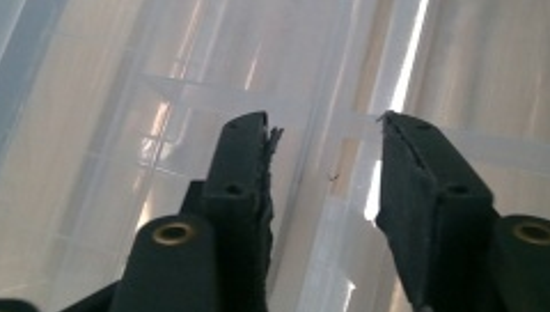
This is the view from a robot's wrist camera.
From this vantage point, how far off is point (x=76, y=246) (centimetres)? 32.8
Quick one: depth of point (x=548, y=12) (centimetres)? 27.4
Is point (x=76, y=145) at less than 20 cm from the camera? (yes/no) No
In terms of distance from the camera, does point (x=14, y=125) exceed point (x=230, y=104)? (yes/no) Yes
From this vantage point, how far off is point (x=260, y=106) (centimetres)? 31.3
